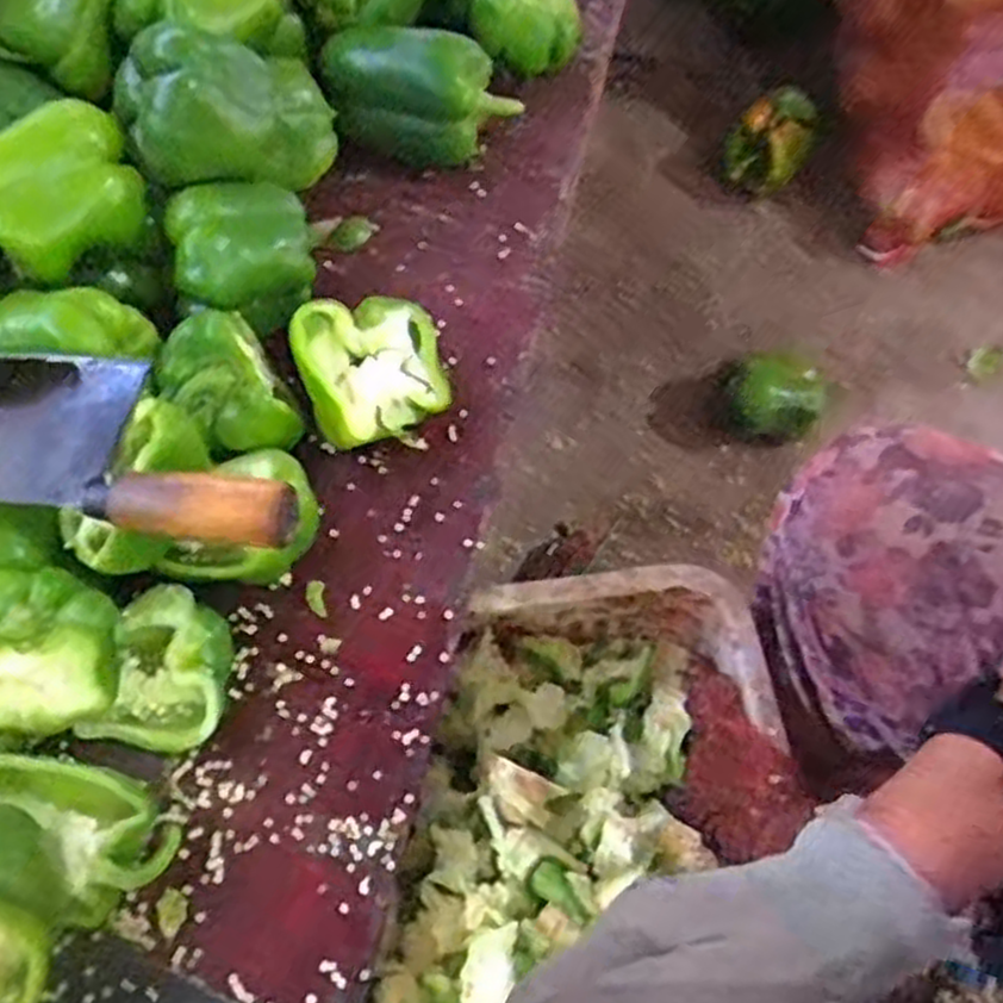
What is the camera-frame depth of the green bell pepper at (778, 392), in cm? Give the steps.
Edge pixels: (717, 396), (827, 396)
Actual size across the view ≈ 10.3 cm
Size in the image = 827 − 717 = 110 px
Focal length ≈ 930 px
Distance from the camera = focal length × actual size / size in the image = 930 × 10.3 / 110 = 87.1 cm
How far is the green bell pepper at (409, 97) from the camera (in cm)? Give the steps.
Edge pixels: (332, 104), (524, 105)
Actual size across the view ≈ 13.6 cm
Size in the image = √((524 − 332)² + (105 − 104)²) = 192 px
Distance from the camera = focal length × actual size / size in the image = 930 × 13.6 / 192 = 65.9 cm
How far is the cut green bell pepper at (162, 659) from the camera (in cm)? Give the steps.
Edge pixels: (190, 590), (126, 744)
Actual size across the view ≈ 9.1 cm
Size in the image = √((190 − 126)² + (744 − 590)²) = 167 px
Distance from the camera = focal length × actual size / size in the image = 930 × 9.1 / 167 = 50.7 cm
